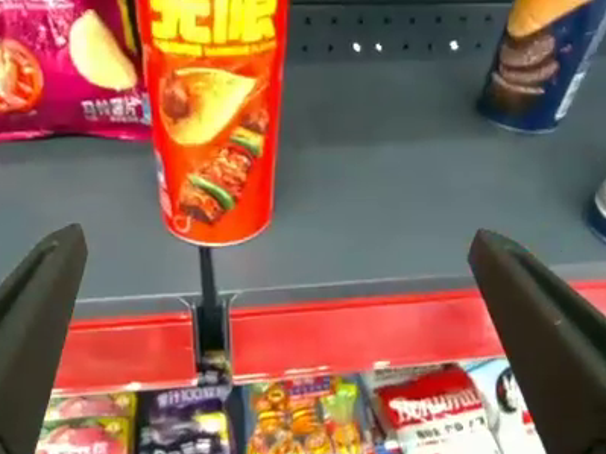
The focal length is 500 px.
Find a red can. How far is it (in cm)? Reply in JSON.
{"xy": [211, 25], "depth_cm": 20.2}
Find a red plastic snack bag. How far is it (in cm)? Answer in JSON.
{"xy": [432, 404], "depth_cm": 63.0}
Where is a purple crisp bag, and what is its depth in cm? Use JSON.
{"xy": [50, 82], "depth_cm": 32.7}
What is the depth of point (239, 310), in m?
0.248
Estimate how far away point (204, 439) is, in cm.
61.5
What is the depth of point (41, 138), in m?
0.363
